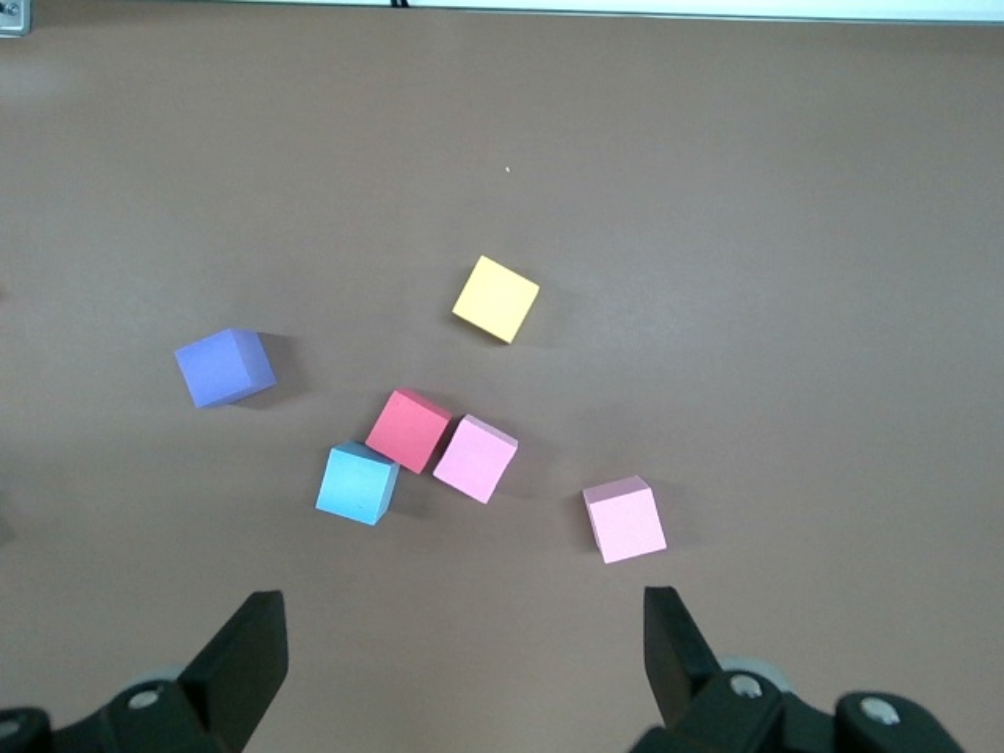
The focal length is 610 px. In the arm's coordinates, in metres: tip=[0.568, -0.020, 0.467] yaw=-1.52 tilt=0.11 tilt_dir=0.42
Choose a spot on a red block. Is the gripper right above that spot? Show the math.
Red block: at (410, 427)
Where the gripper would land: (510, 430)
Offset right in the picture: about -0.094 m
Offset up in the picture: about 0.010 m
Picture right, in the arm's axes = (cos(yaw), sin(yaw)) = (cos(-1.52), sin(-1.52)) = (0.051, -0.999)
Picture up, in the arm's axes = (-sin(yaw), cos(yaw)) = (0.999, 0.051)
Move = offset right * picture right + offset up * picture up = -0.094 * (0.051, -0.999) + 0.010 * (0.999, 0.051) = (0.005, 0.094) m
Target = tip + move = (0.568, -0.020) + (0.005, 0.094) = (0.573, 0.074) m
Distance to move = sqrt(0.005^2 + 0.094^2) = 0.094 m
Lined up (within 0.02 m)? 0.094 >= 0.02, so no
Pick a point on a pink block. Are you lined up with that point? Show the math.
Pink block: at (622, 505)
Where the gripper would land: (510, 430)
Offset right in the picture: about 0.106 m
Offset up in the picture: about -0.066 m
Picture right, in the arm's axes = (cos(yaw), sin(yaw)) = (cos(-1.52), sin(-1.52)) = (0.051, -0.999)
Picture up, in the arm's axes = (-sin(yaw), cos(yaw)) = (0.999, 0.051)
Move = offset right * picture right + offset up * picture up = 0.106 * (0.051, -0.999) + (-0.066) * (0.999, 0.051) = (-0.061, -0.109) m
Target = tip + move = (0.568, -0.020) + (-0.061, -0.109) = (0.507, -0.129) m
Distance to move = sqrt((-0.061)^2 + (-0.109)^2) = 0.125 m
Lined up (within 0.02 m)? 0.125 >= 0.02, so no
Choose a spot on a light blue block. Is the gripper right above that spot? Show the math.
Light blue block: at (361, 477)
Where the gripper would land: (510, 430)
Offset right in the picture: about -0.142 m
Offset up in the picture: about -0.038 m
Picture right, in the arm's axes = (cos(yaw), sin(yaw)) = (cos(-1.52), sin(-1.52)) = (0.051, -0.999)
Picture up, in the arm's axes = (-sin(yaw), cos(yaw)) = (0.999, 0.051)
Move = offset right * picture right + offset up * picture up = -0.142 * (0.051, -0.999) + (-0.038) * (0.999, 0.051) = (-0.045, 0.140) m
Target = tip + move = (0.568, -0.020) + (-0.045, 0.140) = (0.523, 0.120) m
Distance to move = sqrt((-0.045)^2 + 0.140^2) = 0.147 m
Lined up (within 0.02 m)? 0.147 >= 0.02, so no
